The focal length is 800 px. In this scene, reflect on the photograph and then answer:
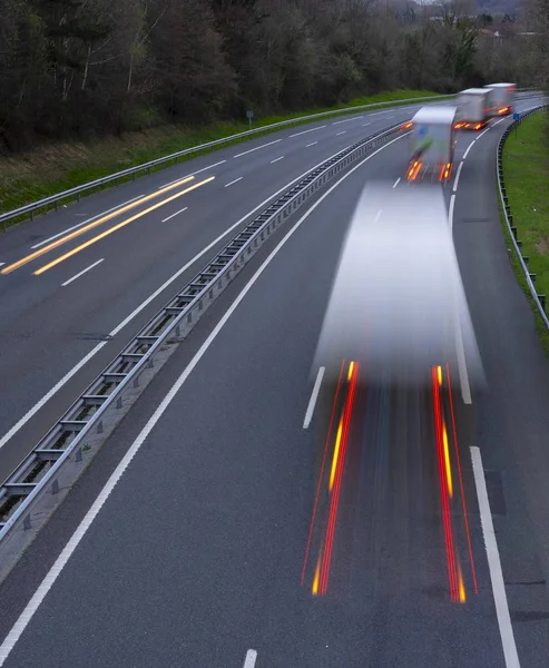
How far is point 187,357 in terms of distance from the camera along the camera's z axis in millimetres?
17516

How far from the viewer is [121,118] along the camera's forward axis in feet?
163

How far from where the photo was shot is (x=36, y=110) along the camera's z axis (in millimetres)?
41875

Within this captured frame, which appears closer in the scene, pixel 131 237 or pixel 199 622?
pixel 199 622

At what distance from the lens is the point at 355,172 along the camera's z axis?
43.0 metres

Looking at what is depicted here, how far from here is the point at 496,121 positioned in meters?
72.4

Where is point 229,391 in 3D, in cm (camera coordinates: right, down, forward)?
(-87, 112, 1569)

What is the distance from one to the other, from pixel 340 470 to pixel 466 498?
77.2 inches

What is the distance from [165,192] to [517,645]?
3155cm

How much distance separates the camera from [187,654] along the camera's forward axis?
8.57 metres

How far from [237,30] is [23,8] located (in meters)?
30.8

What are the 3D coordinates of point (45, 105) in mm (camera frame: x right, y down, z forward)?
(-12229, -12200, 42719)

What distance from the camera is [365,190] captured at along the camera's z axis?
1742 cm

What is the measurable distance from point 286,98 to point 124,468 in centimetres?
6730

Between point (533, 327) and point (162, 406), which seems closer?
point (162, 406)

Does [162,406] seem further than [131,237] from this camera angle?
No

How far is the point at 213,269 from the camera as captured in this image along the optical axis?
24.0 meters

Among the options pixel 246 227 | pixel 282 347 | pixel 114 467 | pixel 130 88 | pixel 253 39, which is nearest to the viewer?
pixel 114 467

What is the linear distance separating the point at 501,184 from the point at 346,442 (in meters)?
26.3

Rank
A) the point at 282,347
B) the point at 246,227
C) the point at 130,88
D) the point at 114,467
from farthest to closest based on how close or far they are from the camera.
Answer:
the point at 130,88 → the point at 246,227 → the point at 282,347 → the point at 114,467

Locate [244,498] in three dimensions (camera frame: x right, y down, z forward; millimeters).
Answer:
(-443, 2418, 11797)

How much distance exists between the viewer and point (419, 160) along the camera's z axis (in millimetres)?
37969

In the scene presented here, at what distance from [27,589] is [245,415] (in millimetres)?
5726
